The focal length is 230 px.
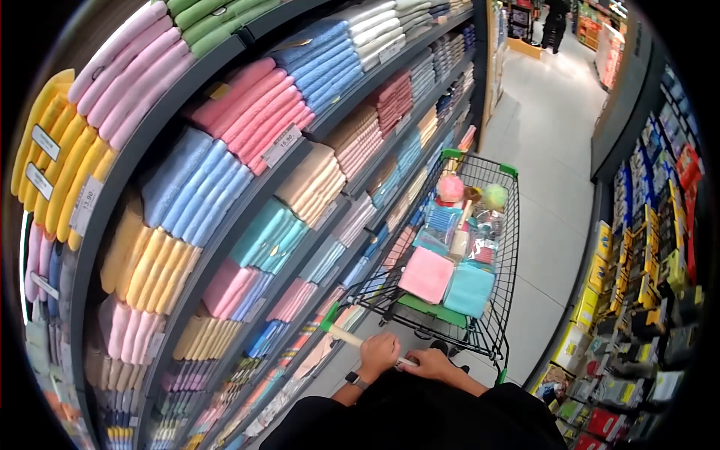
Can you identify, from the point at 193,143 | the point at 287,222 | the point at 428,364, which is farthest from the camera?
the point at 287,222

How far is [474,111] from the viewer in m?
1.369

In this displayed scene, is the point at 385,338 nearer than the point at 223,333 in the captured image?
Yes

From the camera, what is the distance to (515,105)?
176.2cm

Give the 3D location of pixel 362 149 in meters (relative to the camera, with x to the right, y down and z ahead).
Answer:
(0.013, -0.265, 0.694)

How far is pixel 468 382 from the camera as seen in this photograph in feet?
1.305

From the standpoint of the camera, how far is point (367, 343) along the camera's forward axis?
0.529 meters

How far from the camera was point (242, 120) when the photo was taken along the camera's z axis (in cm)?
35.8

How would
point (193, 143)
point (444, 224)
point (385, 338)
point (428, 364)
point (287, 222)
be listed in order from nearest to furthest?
point (193, 143)
point (428, 364)
point (385, 338)
point (287, 222)
point (444, 224)

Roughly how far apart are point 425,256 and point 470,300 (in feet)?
0.850

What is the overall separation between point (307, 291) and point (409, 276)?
16.07 inches

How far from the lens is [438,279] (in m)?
0.850

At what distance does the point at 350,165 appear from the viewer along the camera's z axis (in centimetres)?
69.0

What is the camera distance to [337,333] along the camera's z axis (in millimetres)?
590

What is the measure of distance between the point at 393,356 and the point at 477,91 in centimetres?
166.2

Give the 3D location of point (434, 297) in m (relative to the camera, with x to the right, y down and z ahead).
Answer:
(0.299, 0.248, 0.842)

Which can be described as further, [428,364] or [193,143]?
[428,364]

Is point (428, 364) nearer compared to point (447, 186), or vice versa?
point (428, 364)

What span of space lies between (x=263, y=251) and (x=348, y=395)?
42.0cm

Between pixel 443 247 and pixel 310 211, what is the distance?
0.598m

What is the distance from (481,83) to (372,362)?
5.641ft

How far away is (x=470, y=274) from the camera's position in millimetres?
811

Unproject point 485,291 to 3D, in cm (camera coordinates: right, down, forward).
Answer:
(49.7, 22.6, 78.1)
